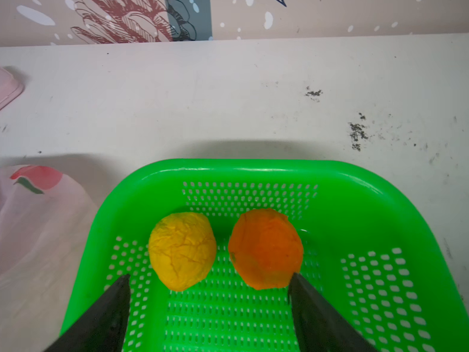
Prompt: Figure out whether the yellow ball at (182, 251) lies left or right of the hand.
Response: Confirmed: left.

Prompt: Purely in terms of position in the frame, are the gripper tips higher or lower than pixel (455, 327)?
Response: In the frame, the gripper tips appear higher than pixel (455, 327).

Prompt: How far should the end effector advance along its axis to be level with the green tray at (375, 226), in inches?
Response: Approx. 2.9 inches.

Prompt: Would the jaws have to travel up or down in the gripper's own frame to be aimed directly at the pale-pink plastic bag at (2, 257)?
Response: Go down.

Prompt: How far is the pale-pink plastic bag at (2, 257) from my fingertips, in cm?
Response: 16.1 centimeters.

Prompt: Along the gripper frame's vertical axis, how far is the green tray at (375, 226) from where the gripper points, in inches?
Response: The gripper's vertical error to the green tray at (375, 226), expressed in its own frame, is 1.3 inches down.

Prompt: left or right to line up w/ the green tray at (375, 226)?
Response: Right!

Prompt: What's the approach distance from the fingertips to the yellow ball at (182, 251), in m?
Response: About 0.070 meters, forward only.

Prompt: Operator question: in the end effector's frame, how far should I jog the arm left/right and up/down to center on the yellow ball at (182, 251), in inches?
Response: It's 0.9 inches left and 2.2 inches down in the gripper's frame.

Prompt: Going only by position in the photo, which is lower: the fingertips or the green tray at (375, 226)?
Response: In the photo, the fingertips appear lower than the green tray at (375, 226).

